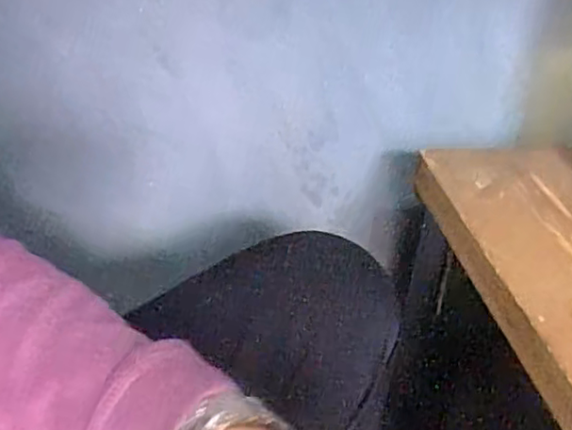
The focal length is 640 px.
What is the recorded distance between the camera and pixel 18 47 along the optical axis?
1.726 ft

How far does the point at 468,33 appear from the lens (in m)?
0.667

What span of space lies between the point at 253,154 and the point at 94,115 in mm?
137

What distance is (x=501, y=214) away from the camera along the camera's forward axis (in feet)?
1.420

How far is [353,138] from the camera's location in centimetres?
56.3

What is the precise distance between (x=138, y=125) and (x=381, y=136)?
0.210 meters

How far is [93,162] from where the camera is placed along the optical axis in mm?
591

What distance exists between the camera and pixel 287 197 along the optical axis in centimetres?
60.4

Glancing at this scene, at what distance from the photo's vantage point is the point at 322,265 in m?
0.433

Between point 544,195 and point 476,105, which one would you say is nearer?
point 544,195

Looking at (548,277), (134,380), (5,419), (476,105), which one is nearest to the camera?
(134,380)

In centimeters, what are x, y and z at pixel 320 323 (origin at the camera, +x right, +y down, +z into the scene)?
(2.6, 8.1, 47.4)

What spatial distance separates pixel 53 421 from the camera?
10.44 inches

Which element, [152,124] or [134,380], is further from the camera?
[152,124]

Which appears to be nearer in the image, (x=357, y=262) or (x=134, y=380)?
(x=134, y=380)

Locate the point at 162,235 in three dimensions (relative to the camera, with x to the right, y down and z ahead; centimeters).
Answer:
(-11.8, 2.0, 63.4)

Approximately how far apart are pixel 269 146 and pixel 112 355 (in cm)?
32.5

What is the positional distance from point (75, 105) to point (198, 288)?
0.680 ft

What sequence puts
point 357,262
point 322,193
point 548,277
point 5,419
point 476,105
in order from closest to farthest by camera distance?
1. point 5,419
2. point 548,277
3. point 357,262
4. point 322,193
5. point 476,105

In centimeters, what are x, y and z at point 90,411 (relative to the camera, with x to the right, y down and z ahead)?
(-7.5, 7.6, 25.3)

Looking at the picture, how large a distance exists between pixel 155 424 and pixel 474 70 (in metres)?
0.622

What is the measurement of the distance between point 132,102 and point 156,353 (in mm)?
327

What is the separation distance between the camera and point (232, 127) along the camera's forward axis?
21.73 inches
